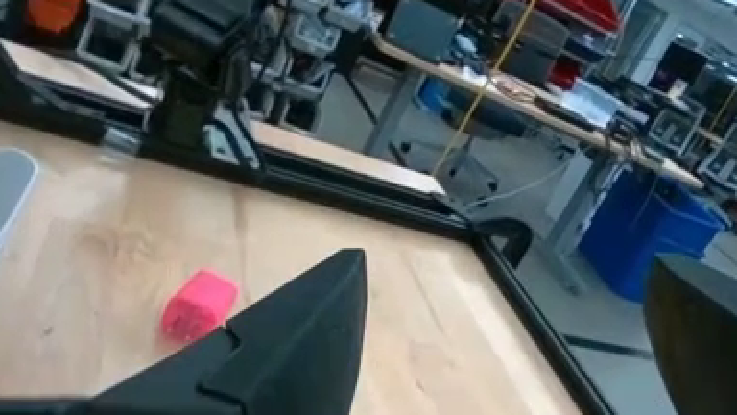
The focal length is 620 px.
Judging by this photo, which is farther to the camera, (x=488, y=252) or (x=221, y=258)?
(x=488, y=252)

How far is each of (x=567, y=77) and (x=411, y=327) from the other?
3352 mm

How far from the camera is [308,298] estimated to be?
0.281ft

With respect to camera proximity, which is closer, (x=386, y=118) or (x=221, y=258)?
(x=221, y=258)

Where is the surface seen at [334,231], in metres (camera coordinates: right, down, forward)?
(-0.032, 0.024, 0.643)

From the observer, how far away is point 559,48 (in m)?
3.407

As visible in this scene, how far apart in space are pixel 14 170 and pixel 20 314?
8.5 cm

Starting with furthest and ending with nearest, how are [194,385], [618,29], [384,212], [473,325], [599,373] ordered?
[618,29]
[599,373]
[384,212]
[473,325]
[194,385]

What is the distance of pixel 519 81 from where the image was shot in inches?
111.12

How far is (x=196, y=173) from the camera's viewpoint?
2.042 feet

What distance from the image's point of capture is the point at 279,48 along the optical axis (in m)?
2.188

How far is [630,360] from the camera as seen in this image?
263.2 centimetres

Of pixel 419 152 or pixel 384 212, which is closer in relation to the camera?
pixel 384 212

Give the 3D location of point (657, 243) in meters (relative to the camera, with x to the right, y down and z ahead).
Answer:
(1.489, 0.186, 3.061)

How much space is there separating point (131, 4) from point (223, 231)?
1.756 m

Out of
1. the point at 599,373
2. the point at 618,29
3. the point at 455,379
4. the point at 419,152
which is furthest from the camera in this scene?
the point at 618,29

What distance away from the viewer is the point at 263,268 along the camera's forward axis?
0.535 meters

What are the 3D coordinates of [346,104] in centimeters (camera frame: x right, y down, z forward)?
(-11.9, -60.0, 363.0)

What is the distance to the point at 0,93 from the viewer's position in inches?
21.60

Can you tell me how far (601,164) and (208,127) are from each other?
2.748m

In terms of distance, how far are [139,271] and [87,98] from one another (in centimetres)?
23.1

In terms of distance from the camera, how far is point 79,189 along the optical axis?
52.1cm

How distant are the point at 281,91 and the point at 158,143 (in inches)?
66.52
